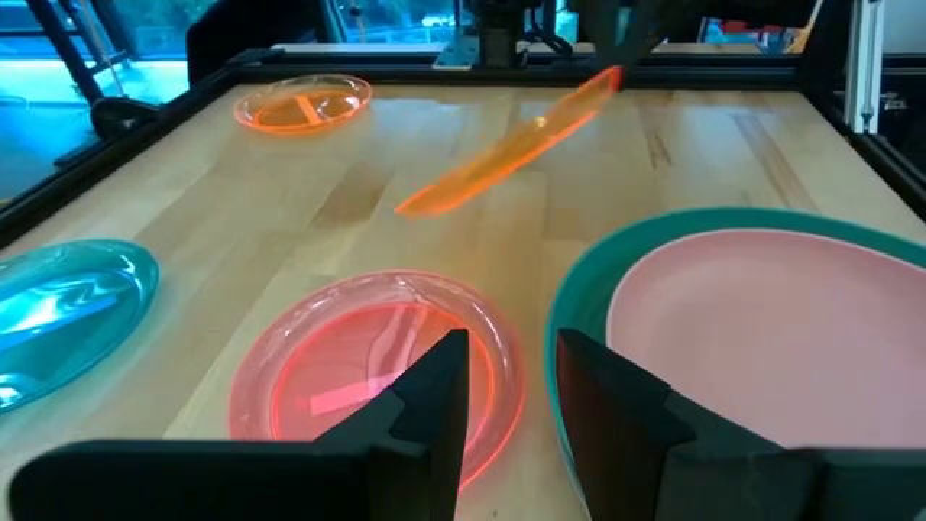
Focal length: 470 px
### If this picture were projected onto a screen, which side would the pale pink plate @ (770,317) be on for the audience in front: right or left?
right

### Splitting the photo down the middle, which half would be wrong to throw away if the part of the pale pink plate @ (770,317) is needed, right or left?
right

